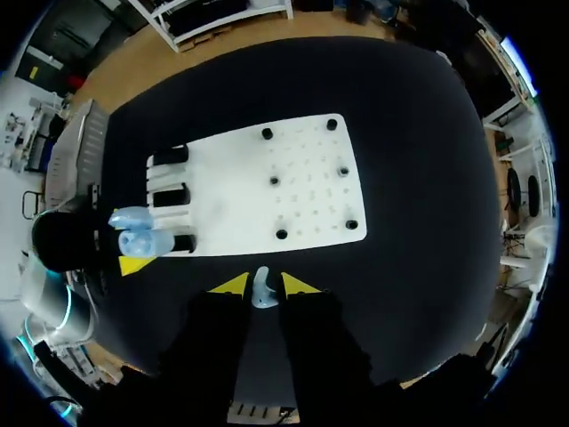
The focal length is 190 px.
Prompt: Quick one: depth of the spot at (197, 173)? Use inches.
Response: 9.2 inches or so.

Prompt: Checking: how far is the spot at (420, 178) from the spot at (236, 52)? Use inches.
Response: The distance is about 14.2 inches.

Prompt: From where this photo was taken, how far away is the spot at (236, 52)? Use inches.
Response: 9.8 inches, roughly.

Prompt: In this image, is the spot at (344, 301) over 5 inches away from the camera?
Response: yes

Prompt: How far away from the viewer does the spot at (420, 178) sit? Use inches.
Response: 7.8 inches or so.

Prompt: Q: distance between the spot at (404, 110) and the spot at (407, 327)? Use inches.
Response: About 13.0 inches.

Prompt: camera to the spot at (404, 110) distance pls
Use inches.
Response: Roughly 8.0 inches.

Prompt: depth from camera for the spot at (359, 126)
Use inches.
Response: Depth: 8.4 inches.

